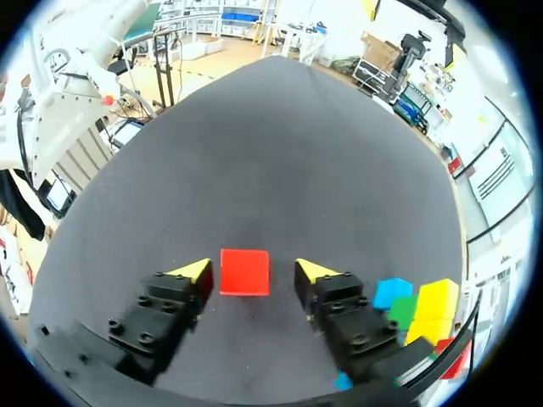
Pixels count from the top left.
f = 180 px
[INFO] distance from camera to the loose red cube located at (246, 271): 104 mm.
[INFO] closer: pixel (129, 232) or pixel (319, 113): Pixel (129, 232).
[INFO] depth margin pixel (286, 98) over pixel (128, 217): 131 mm.
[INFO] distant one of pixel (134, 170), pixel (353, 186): Pixel (353, 186).
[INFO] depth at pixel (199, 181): 161 mm.
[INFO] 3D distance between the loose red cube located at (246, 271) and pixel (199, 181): 96 mm.
